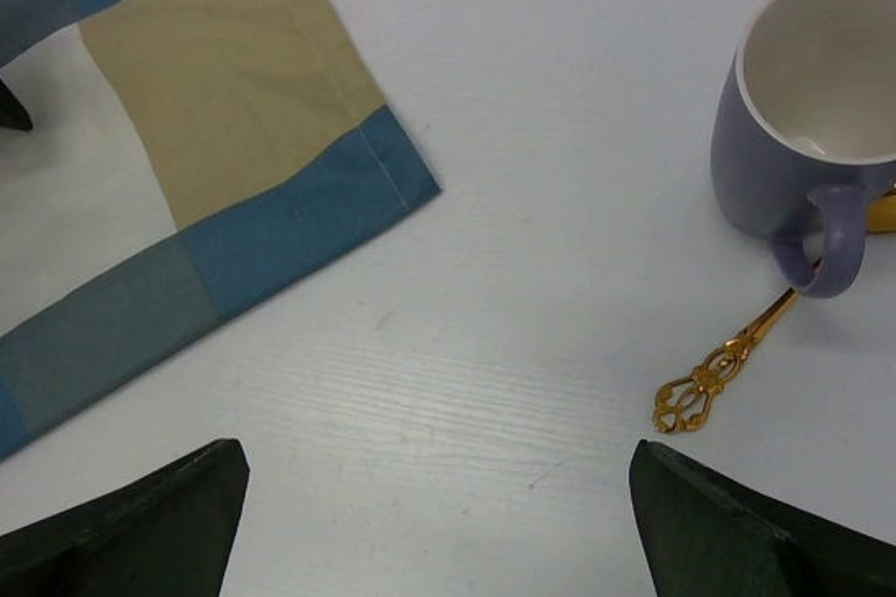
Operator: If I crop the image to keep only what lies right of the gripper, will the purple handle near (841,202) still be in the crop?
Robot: Yes
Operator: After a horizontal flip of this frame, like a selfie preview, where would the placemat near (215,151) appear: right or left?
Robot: Right
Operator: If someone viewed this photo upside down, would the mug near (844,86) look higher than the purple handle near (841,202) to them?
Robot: No
